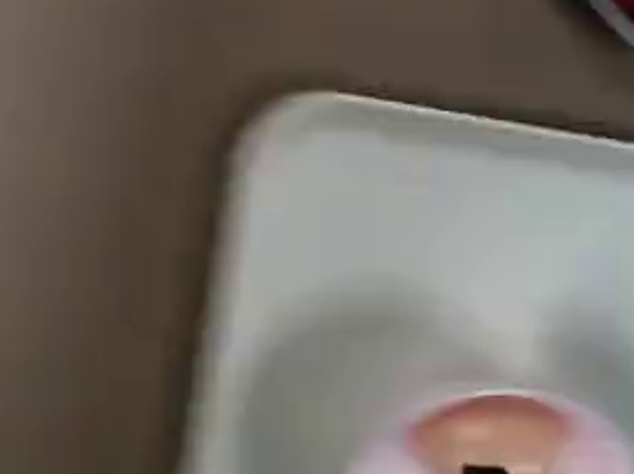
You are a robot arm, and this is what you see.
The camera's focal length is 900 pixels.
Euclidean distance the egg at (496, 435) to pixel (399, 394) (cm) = 4.1
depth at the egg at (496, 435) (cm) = 36.4
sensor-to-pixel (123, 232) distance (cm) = 34.1
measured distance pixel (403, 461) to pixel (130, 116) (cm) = 17.4
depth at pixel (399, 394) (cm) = 36.3
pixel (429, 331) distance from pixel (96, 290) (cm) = 13.1
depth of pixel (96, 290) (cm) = 34.3
